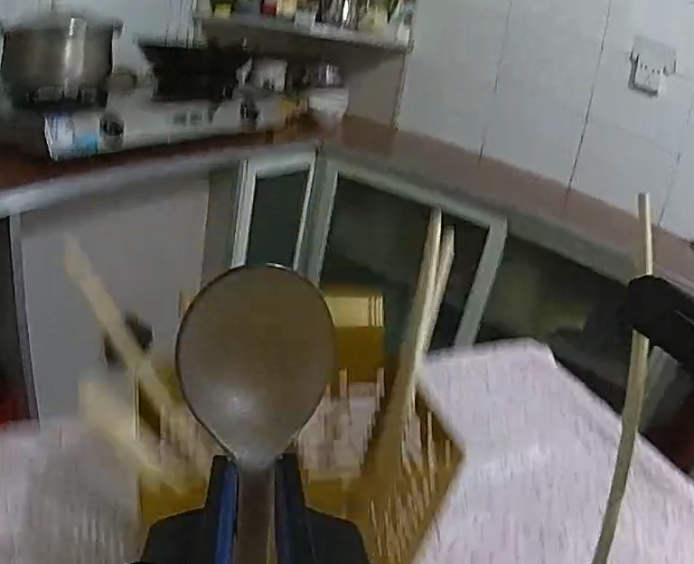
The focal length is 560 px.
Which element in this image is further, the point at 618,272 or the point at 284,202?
the point at 284,202

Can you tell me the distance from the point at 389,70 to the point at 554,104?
619mm

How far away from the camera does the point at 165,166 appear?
1.058 m

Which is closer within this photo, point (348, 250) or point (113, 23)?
point (113, 23)

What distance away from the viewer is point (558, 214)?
1358 millimetres

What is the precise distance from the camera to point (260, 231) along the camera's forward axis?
1.468 meters

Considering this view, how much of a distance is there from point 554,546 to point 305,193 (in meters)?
1.314

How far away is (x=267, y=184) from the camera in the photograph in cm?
141.0

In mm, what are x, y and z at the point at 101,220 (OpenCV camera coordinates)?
(-485, -131, 1040)

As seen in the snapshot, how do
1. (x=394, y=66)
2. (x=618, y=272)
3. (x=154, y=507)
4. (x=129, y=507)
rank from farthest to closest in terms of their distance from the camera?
(x=394, y=66) > (x=618, y=272) > (x=129, y=507) > (x=154, y=507)

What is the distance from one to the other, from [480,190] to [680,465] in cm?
102.5

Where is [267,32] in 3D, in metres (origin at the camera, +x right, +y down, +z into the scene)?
(-0.253, -0.902, 1.863)

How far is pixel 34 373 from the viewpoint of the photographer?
0.993m

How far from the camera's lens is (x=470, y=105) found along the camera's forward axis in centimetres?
187.1

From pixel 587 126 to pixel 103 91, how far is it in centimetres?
145.2

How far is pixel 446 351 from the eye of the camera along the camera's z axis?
1.515 m

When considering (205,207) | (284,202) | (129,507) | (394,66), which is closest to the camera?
(129,507)

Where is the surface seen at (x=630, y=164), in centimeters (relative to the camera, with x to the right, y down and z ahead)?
(94.2, -39.6, 164.6)

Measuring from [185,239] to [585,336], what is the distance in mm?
1041

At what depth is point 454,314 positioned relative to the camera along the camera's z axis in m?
1.481

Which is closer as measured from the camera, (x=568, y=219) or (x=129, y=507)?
(x=129, y=507)

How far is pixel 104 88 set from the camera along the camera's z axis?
1072 mm

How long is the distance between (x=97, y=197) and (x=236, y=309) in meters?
1.002
